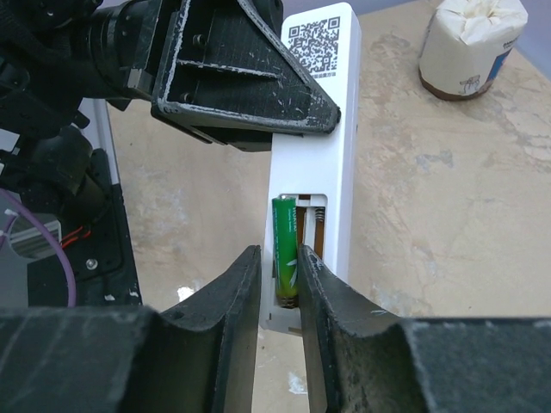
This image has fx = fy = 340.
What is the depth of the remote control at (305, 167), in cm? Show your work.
Real size ≈ 3.7 cm
Edges: (270, 165), (354, 170)
Size in pixels = √((354 − 270)² + (170 − 165)²) = 84 px
Distance from the camera = focal length × real size ÷ size in pixels = 340 × 3.7 ÷ 84 = 15.0 cm
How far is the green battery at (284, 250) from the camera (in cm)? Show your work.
Real size ≈ 4.7 cm
Edges: (284, 196), (286, 307)
Size in pixels = √((286 − 284)² + (307 − 196)²) = 111 px
Distance from the camera = focal length × real size ÷ size in pixels = 340 × 4.7 ÷ 111 = 14.4 cm
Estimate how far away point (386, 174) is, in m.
0.478
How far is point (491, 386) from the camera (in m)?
0.029
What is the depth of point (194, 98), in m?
0.166
